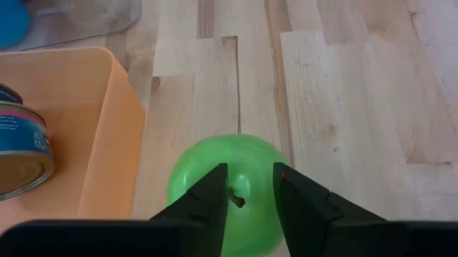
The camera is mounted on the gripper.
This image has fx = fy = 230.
Would the hand remain short of the orange tray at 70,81 following a 4 cm forward move along its axis?
(1) Yes
(2) No
1
Estimate how much forward motion is left before the fingertips draw even with the round tin can at 26,153.
(1) 7 cm
(2) 2 cm
(3) 3 cm
(4) 5 cm
4
how should the end effector move to reach the green apple, relative to itself
(1) right: 0 cm / up: 3 cm / back: 0 cm
(2) right: 0 cm / down: 3 cm / back: 0 cm
2
